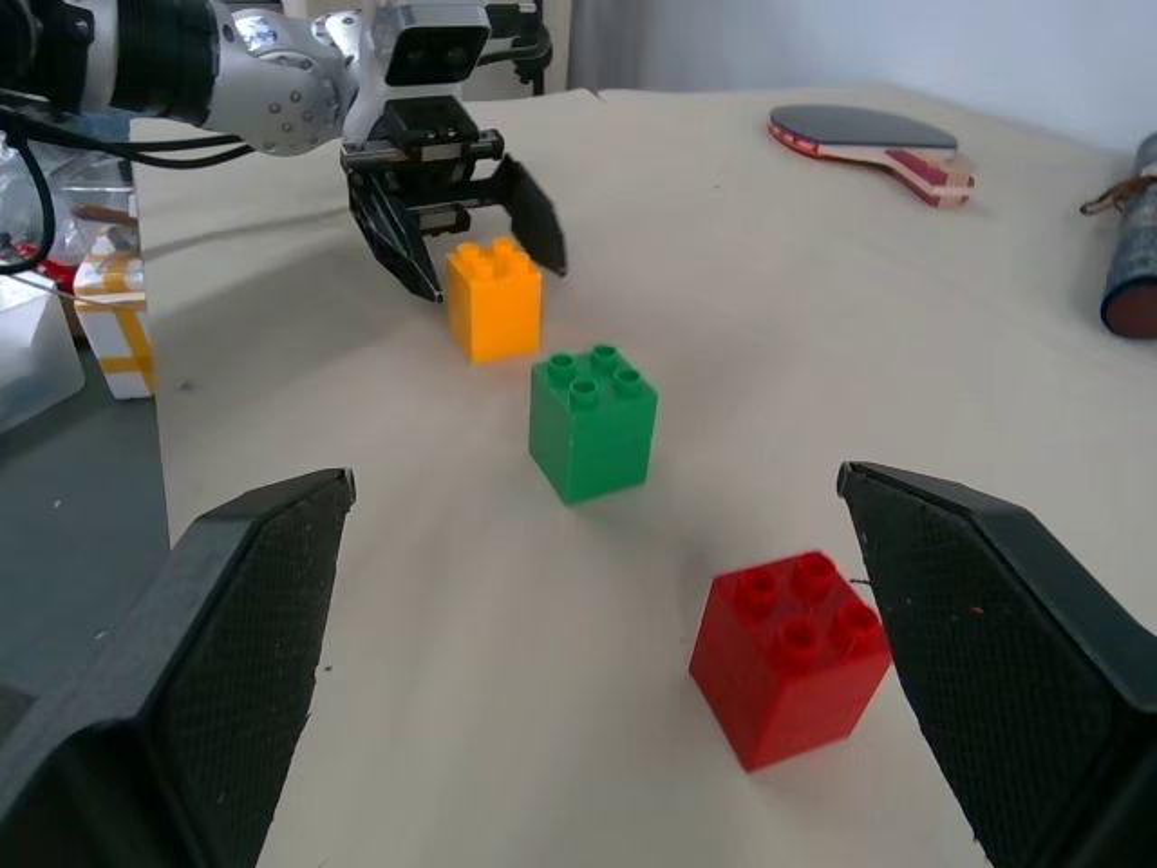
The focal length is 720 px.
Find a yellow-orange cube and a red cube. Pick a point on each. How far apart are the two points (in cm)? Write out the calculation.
Yellow-orange cube: at (496, 284), depth ≈ 29.0 cm
Red cube: at (789, 660), depth ≈ 15.0 cm
Gap in the image plane ≈ 13.1 cm
Depth gap = 29.0 - 15.0 = 14.0 cm
Distance = √(gap in the image plane² + depth gap²) = √(13.1² + 14.0²) = 19.2 cm
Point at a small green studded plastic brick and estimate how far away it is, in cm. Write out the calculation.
Position in the image: (592, 405)
Edges: (593, 348), (593, 496)
Size in pixels = 496 - 348 = 148 px
True size ≈ 4.9 cm
Depth = focal length × true size / size in pixels = 720 × 4.9 / 148 = 23.8 cm
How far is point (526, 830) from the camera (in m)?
0.155
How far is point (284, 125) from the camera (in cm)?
34.4
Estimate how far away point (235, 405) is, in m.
0.273
